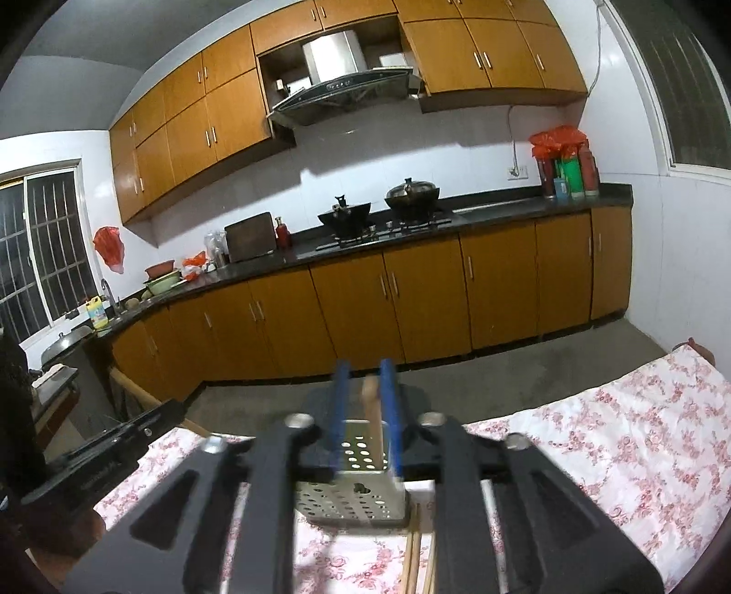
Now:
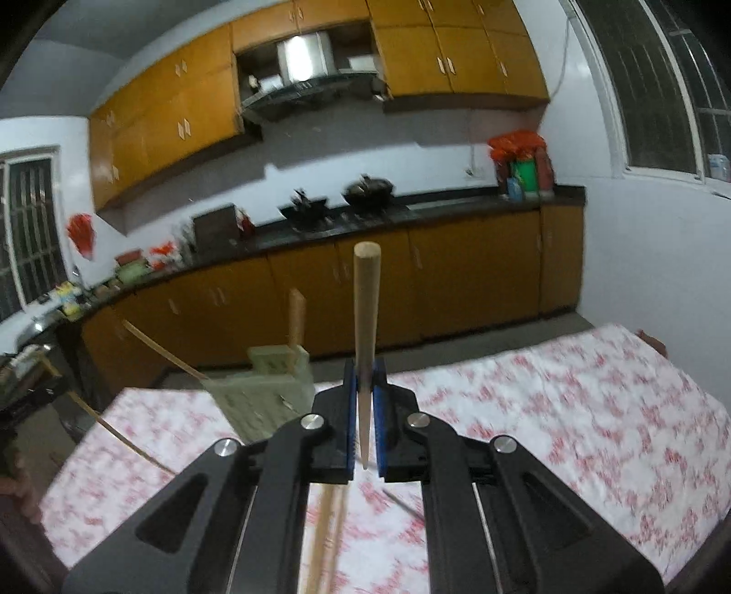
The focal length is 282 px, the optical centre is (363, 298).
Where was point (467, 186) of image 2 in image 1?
[511, 187]
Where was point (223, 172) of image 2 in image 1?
[255, 179]
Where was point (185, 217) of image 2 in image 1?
[218, 227]
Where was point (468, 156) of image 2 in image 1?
[510, 155]
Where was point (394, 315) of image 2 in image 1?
[445, 328]
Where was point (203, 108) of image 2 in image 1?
[229, 113]
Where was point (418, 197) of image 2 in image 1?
[462, 200]
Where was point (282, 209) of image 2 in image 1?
[321, 216]
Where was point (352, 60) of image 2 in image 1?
[383, 59]
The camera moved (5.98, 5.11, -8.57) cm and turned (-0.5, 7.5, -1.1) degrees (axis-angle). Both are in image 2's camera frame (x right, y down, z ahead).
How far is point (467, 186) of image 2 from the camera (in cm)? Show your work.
In image 1: (511, 187)
Lens distortion: too large to triangulate
Depth ≈ 180.2 cm
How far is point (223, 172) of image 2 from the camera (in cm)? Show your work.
In image 1: (255, 179)
Lens distortion: too large to triangulate
Depth ≈ 178.1 cm
